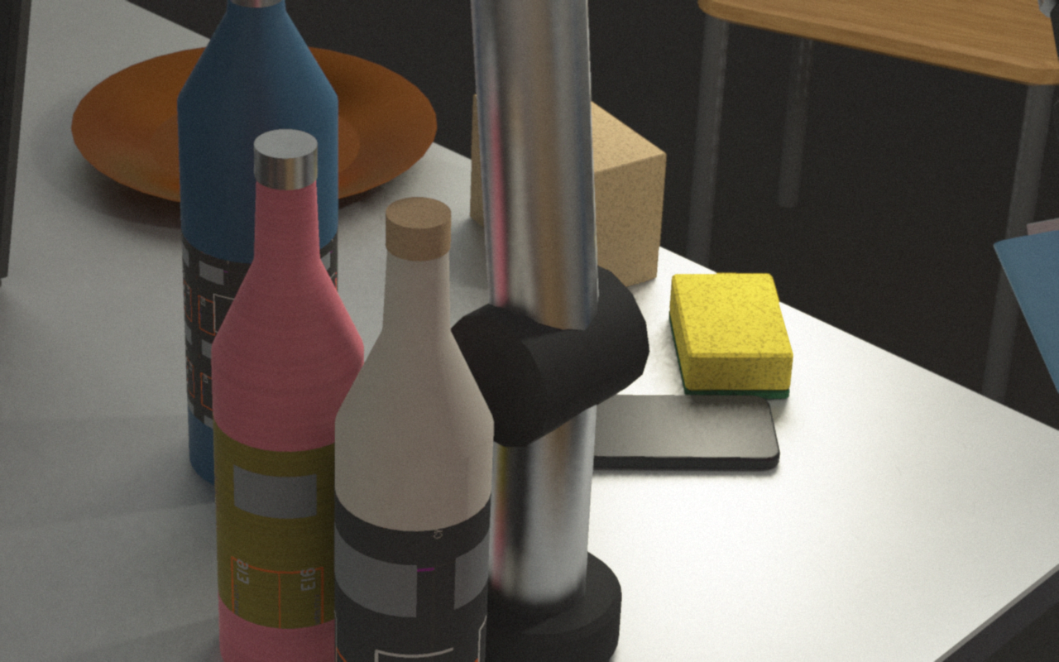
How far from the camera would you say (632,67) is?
3.877 metres

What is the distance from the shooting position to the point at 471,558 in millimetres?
1265

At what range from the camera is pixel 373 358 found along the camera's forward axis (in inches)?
48.27

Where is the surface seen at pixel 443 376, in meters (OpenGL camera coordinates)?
(-0.040, -0.021, -1.219)

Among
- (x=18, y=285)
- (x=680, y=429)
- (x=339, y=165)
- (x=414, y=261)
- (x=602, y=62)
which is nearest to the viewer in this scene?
(x=414, y=261)

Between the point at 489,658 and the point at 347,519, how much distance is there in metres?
0.158

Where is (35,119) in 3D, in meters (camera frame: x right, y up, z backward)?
(-0.361, 0.155, -1.914)

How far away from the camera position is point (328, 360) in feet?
4.198

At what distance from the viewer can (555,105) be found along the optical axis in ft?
4.050

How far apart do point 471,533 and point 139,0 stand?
2.877m

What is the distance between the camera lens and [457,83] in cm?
380.7

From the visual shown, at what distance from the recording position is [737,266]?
338.1cm

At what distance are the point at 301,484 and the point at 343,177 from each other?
0.568 m

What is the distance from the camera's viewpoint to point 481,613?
50.94 inches

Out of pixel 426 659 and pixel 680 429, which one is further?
pixel 680 429

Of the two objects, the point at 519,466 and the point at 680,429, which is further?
the point at 680,429

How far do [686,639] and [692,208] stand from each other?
1747 millimetres
